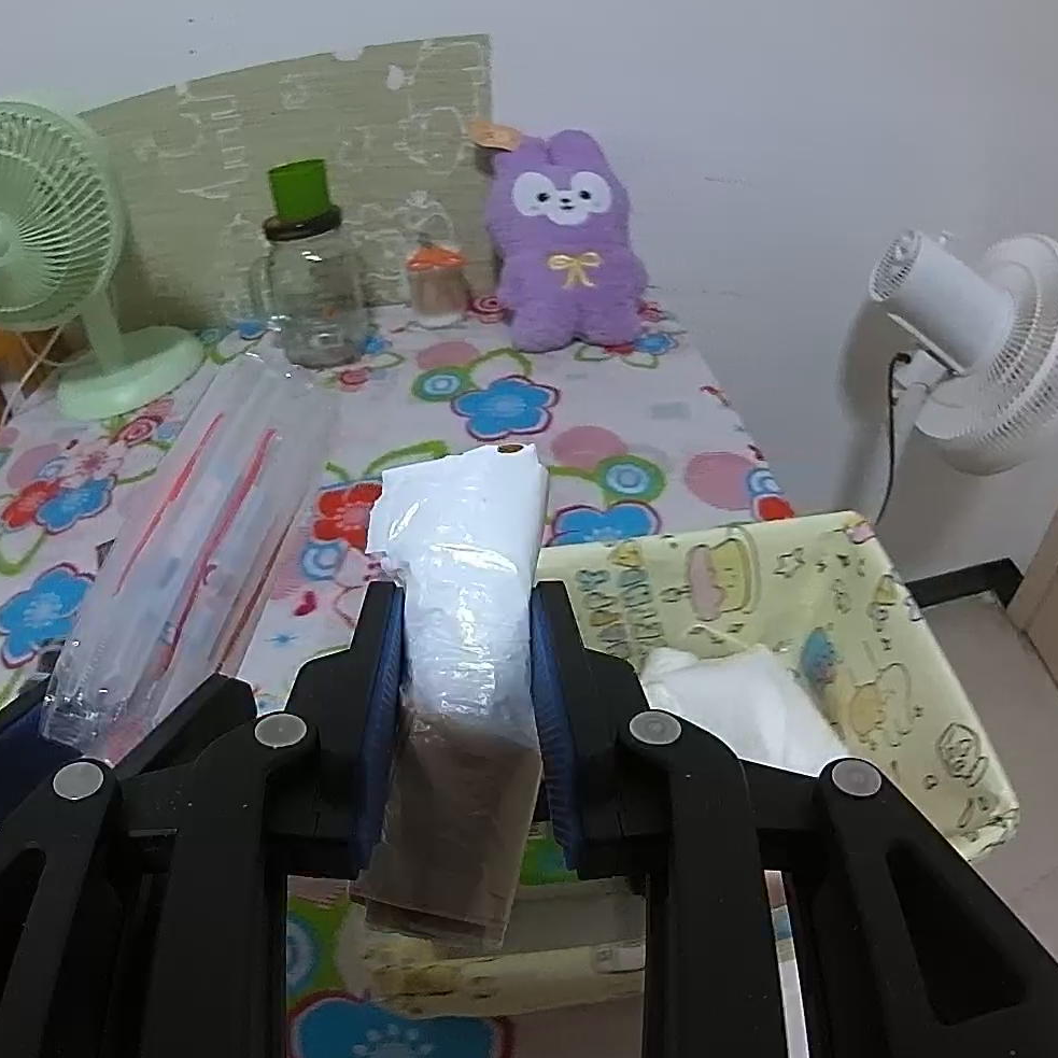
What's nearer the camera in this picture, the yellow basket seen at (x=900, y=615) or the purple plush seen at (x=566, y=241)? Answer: Pretty sure it's the yellow basket.
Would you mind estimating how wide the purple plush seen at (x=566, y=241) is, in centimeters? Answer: I'd say 12.3 centimeters.
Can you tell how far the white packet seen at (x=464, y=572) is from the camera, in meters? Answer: I'd estimate 0.113 meters.
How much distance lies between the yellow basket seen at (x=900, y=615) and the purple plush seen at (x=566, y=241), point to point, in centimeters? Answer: ~43.4 centimeters
